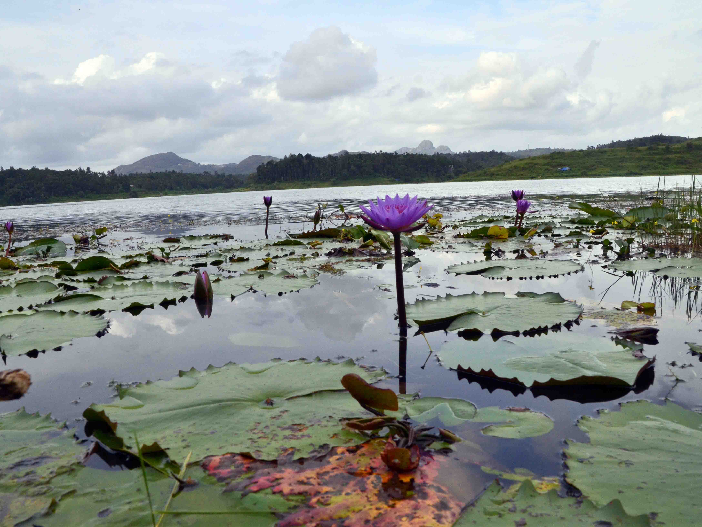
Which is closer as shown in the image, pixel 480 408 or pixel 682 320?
pixel 480 408

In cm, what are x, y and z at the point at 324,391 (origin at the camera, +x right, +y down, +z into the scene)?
(-8, 38, 134)

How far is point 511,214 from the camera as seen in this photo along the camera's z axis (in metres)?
8.65

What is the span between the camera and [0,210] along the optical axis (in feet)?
102

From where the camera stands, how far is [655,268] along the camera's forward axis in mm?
3047

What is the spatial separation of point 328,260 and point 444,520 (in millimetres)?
3527

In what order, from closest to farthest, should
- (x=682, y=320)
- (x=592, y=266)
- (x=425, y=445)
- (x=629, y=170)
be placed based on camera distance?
(x=425, y=445)
(x=682, y=320)
(x=592, y=266)
(x=629, y=170)

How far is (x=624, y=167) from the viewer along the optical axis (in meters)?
47.8

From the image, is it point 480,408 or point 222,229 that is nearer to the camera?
point 480,408

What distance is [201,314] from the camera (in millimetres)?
2444

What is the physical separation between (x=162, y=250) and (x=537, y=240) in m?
4.13

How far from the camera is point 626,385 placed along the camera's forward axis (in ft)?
4.41

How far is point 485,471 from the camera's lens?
3.23 ft

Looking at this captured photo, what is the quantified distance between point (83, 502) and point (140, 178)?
57.9 metres

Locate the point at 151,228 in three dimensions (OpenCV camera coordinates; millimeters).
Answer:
(-4199, -733, 9317)

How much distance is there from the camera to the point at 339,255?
4.52 metres

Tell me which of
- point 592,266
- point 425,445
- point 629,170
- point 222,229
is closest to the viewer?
point 425,445

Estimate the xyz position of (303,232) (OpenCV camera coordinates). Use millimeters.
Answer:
(-622, -402, 5885)

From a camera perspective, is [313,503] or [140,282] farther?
[140,282]

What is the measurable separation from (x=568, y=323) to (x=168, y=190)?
57.2 m

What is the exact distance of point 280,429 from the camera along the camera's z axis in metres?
1.13

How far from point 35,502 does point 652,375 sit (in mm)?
1690

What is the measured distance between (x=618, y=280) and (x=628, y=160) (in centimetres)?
5538
